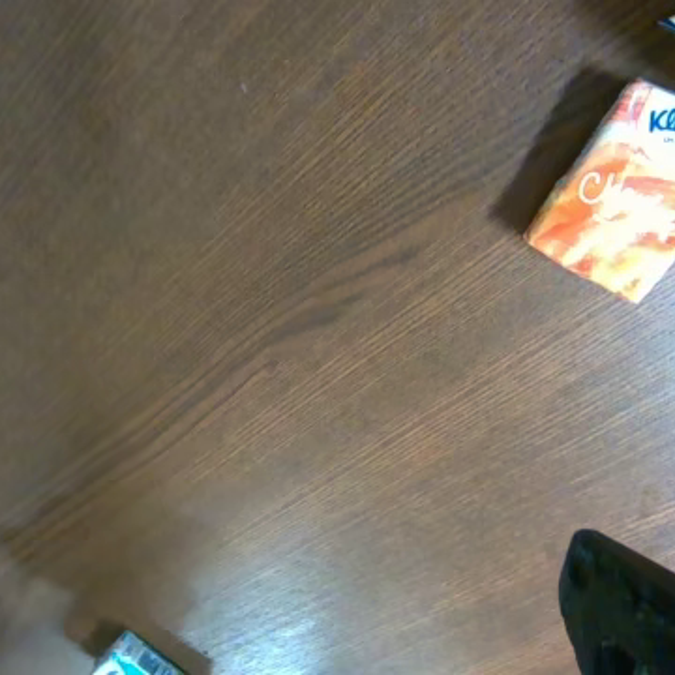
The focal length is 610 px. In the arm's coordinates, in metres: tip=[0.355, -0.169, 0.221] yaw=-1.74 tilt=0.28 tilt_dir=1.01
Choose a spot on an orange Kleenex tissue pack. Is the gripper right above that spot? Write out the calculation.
Orange Kleenex tissue pack: at (668, 158)
Going straight down, the gripper lands at: (390, 266)
Gap right in the image ~ 0.105 m
Gap up in the image ~ 0.055 m
Image right, in the arm's axes = (cos(yaw), sin(yaw)) = (cos(-1.74), sin(-1.74)) = (-0.168, -0.986)
Image up, in the arm's axes = (-sin(yaw), cos(yaw)) = (0.986, -0.168)
Move = gap right * image right + gap up * image up = 0.105 * (-0.168, -0.986) + 0.055 * (0.986, -0.168) = (0.037, -0.113) m
Goal = tip + move = (0.355, -0.169) + (0.037, -0.113) = (0.392, -0.282) m
Length of the move = sqrt(0.037**2 + (-0.113)**2) = 0.119 m
Lined up (within 0.02 m)? 0.119 >= 0.02, so no
